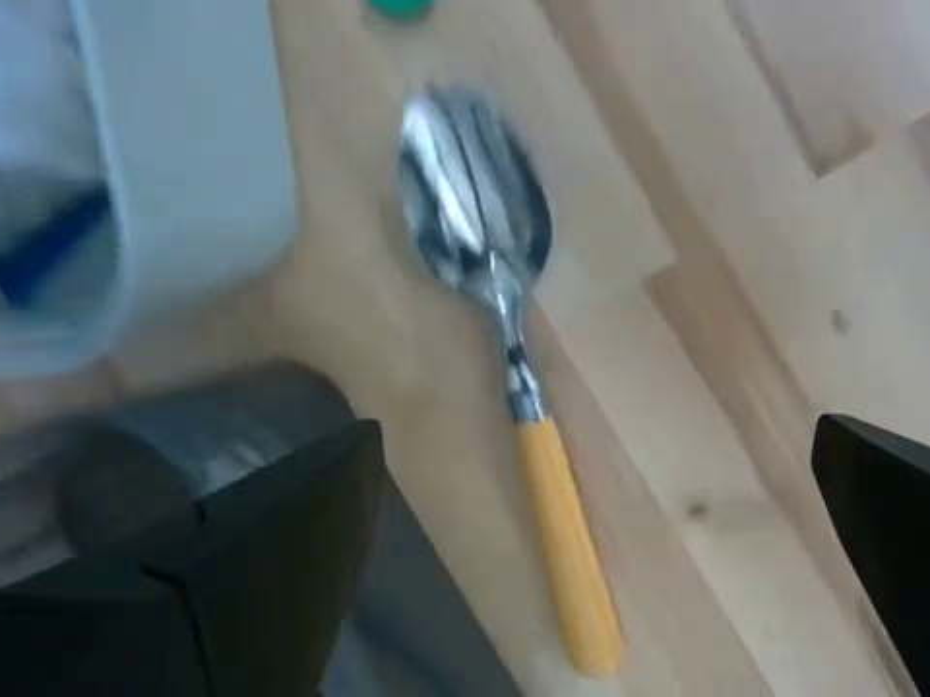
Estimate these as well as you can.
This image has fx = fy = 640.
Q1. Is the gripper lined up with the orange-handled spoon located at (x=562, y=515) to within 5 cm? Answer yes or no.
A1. no

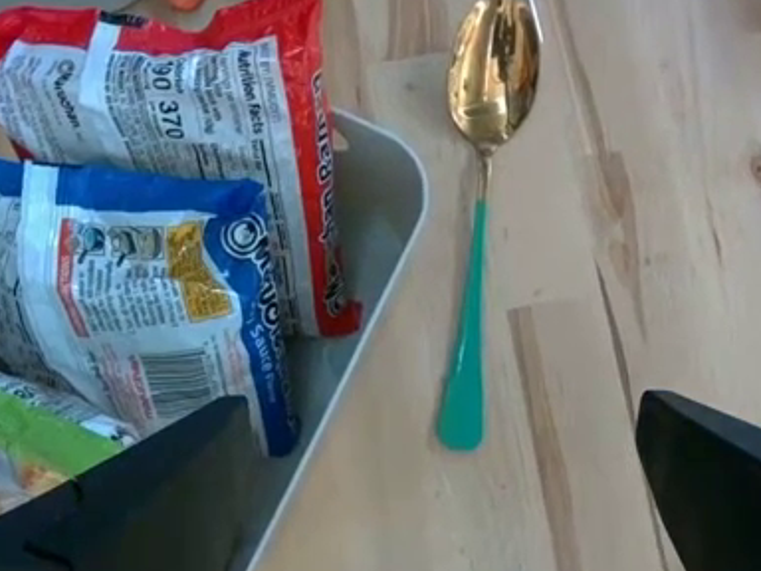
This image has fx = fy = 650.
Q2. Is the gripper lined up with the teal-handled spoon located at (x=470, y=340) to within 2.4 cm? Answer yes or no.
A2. no

